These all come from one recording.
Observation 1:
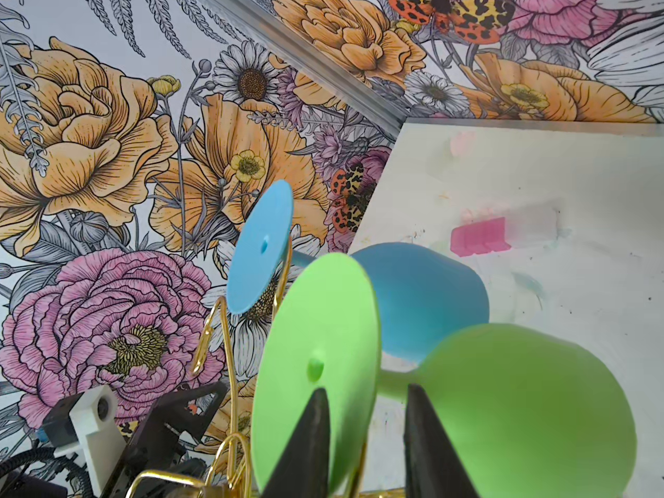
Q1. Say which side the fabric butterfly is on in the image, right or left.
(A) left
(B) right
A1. (B) right

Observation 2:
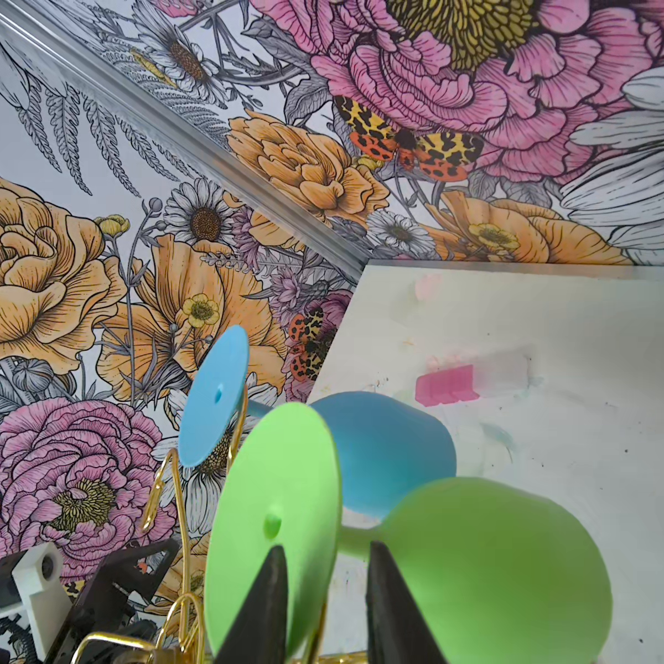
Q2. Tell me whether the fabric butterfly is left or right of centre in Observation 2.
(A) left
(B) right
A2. (B) right

